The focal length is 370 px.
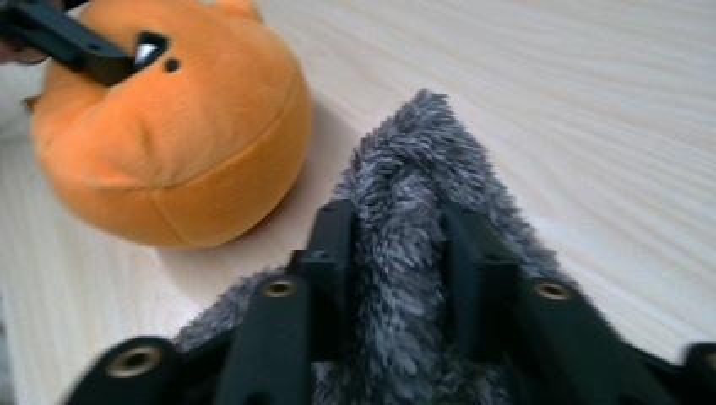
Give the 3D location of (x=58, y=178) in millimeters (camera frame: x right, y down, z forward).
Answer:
(-112, -9, 136)

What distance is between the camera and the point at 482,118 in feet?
0.722

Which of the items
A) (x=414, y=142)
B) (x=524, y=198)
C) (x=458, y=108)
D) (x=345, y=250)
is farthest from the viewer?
(x=458, y=108)

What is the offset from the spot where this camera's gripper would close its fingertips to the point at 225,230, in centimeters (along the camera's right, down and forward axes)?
(-6.8, 0.6, 5.1)

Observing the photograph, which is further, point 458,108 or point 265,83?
point 458,108

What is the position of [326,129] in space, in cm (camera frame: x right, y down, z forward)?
(-2.0, -4.8, 23.9)

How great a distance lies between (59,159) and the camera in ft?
0.445

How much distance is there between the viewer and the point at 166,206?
141 millimetres

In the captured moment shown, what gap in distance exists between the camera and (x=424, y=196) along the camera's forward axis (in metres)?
0.101

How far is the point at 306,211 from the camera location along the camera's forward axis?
0.658ft

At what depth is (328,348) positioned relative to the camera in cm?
7.3

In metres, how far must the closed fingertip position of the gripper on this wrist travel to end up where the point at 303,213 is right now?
0.096

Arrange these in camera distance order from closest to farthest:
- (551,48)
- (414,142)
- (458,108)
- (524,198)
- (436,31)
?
1. (414,142)
2. (524,198)
3. (458,108)
4. (551,48)
5. (436,31)

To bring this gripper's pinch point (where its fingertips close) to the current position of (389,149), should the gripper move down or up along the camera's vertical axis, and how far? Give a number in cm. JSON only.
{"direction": "up", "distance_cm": 2.4}

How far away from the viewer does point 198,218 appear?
0.151 metres

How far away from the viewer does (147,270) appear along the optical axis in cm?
19.4

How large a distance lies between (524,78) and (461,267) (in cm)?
20.3

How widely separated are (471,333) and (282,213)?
146 millimetres

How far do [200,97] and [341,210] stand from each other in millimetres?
82

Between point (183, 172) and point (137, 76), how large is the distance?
0.043 metres

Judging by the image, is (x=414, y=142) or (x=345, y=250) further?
(x=414, y=142)

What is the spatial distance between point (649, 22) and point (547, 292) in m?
0.283

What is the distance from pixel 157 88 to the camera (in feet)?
0.453

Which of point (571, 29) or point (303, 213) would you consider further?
point (571, 29)

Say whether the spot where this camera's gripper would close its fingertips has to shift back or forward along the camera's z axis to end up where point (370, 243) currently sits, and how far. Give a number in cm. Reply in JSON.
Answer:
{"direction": "back", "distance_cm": 2.1}

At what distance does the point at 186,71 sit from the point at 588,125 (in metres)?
0.205

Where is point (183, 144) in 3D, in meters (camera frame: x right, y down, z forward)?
(-0.065, -0.022, 0.136)
